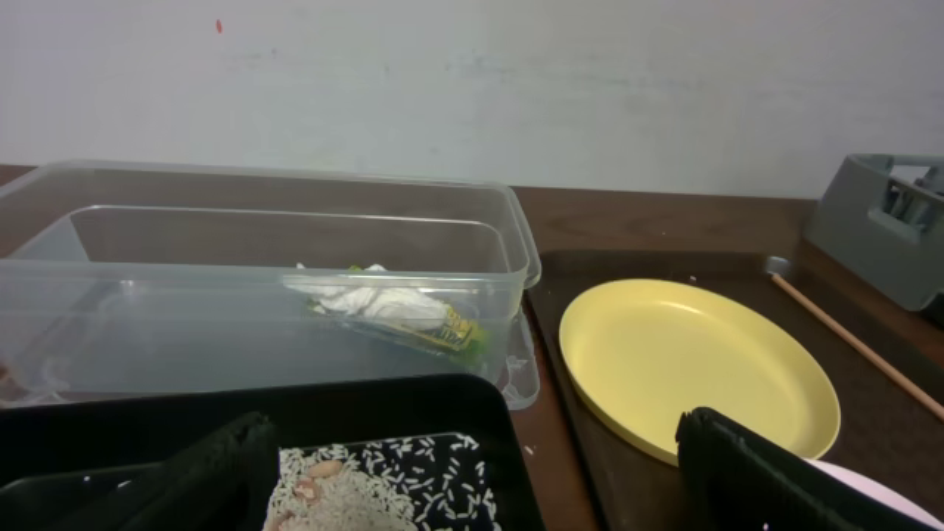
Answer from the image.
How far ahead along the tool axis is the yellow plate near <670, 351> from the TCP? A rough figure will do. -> 0.22 m
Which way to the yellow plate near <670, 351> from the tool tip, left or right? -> right
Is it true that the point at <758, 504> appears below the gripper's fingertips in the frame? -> yes
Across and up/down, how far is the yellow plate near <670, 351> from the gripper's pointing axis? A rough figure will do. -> right 0.15 m, down 0.14 m
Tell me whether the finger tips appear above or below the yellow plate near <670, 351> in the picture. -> below
